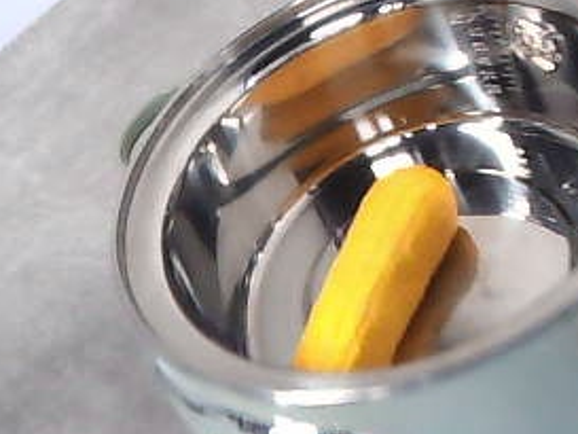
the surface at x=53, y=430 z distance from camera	536 millimetres
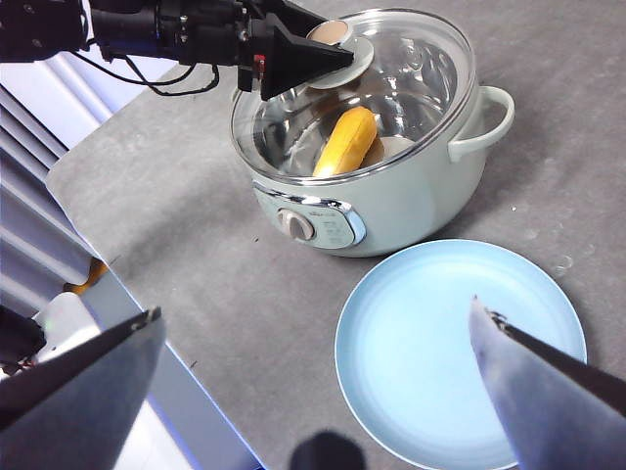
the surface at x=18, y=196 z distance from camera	1401 millimetres
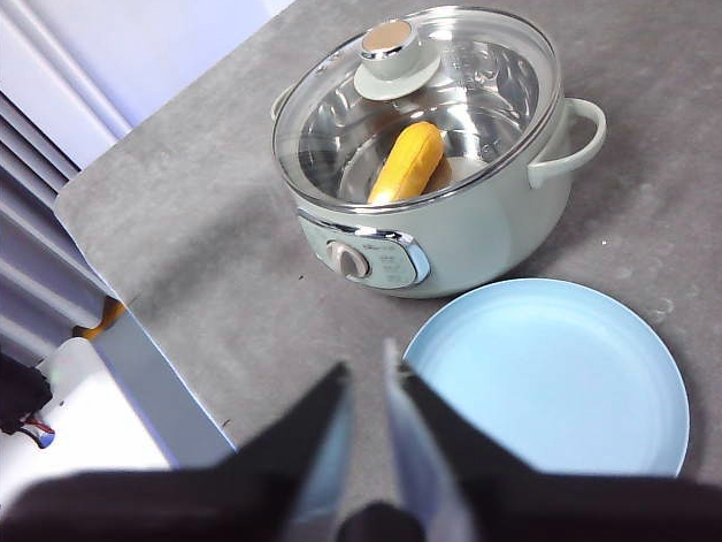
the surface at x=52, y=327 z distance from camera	1604 millimetres
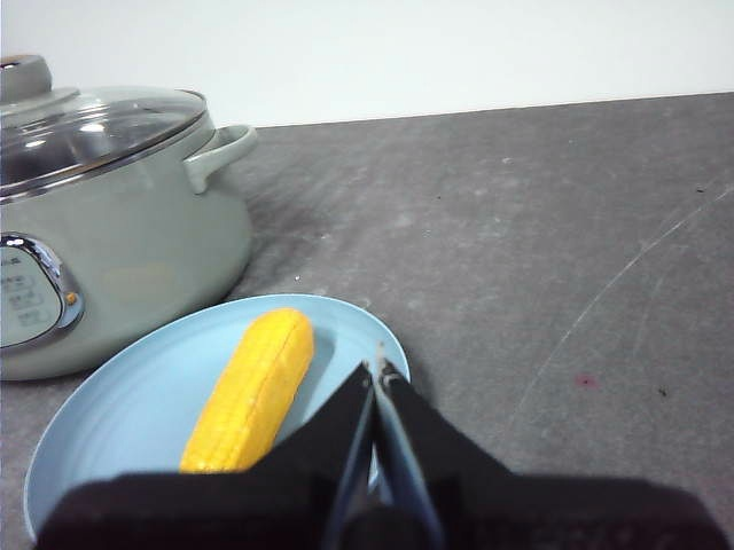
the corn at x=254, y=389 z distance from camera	266 millimetres
